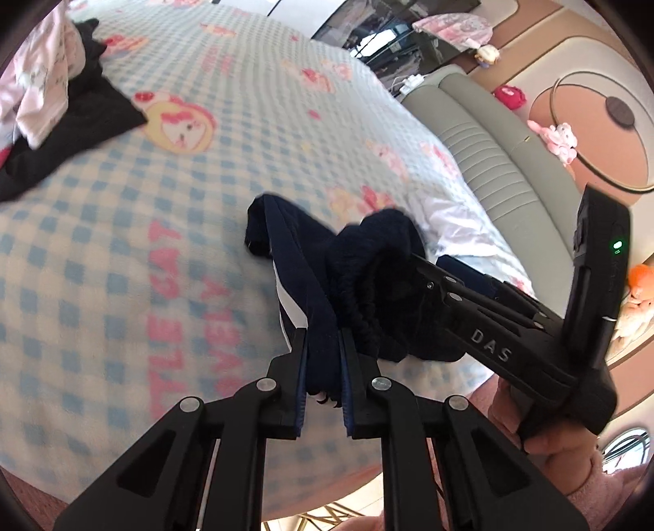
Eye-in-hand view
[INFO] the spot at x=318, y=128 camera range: 44.6 cm.
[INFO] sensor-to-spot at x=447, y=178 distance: 71.6 cm.
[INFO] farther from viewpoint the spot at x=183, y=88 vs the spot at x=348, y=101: The spot at x=348, y=101.
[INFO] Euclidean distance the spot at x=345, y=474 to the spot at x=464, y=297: 18.6 cm.
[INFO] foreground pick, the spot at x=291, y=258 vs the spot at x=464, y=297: The spot at x=464, y=297.
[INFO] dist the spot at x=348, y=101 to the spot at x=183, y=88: 59.2 cm.
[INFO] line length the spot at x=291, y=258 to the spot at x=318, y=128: 40.9 cm.
